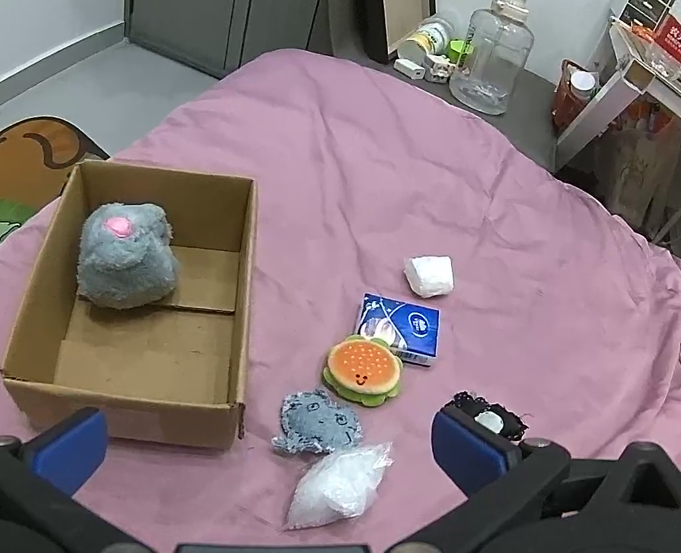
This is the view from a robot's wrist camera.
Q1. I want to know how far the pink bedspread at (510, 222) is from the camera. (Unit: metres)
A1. 0.593 m

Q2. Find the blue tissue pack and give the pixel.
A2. (400, 326)

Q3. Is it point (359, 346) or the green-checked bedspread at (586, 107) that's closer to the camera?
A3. Not in this picture

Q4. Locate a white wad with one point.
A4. (430, 274)

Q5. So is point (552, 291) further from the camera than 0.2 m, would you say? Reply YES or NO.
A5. YES

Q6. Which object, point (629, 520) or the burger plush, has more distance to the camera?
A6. The burger plush

